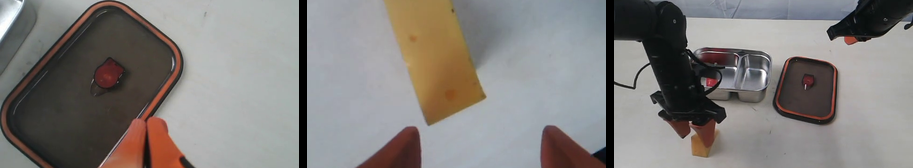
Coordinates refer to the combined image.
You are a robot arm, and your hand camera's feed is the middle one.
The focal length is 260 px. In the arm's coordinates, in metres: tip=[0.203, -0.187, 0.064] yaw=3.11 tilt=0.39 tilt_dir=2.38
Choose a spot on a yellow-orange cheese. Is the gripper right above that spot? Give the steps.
Yellow-orange cheese: pixel (431, 45)
Going straight down, the gripper lands at: (450, 70)
Error right in the image ≈ -0.014 m
Error up in the image ≈ 0.035 m
Image right, in the arm's axes = (cos(yaw), sin(yaw)) = (cos(3.11), sin(3.11)) = (-1.000, 0.032)
Image up, in the arm's axes = (-sin(yaw), cos(yaw)) = (-0.032, -1.000)
Move = error right × image right + error up × image up = -0.014 × (-1.000, 0.032) + 0.035 × (-0.032, -1.000) = (0.013, -0.035) m
New position = tip + move = (0.203, -0.187) + (0.013, -0.035) = (0.216, -0.222) m
Length of the move = √(0.013² + (-0.035)²) = 0.037 m
Lined up (within 0.02 m)? 0.037 ≥ 0.02, so no
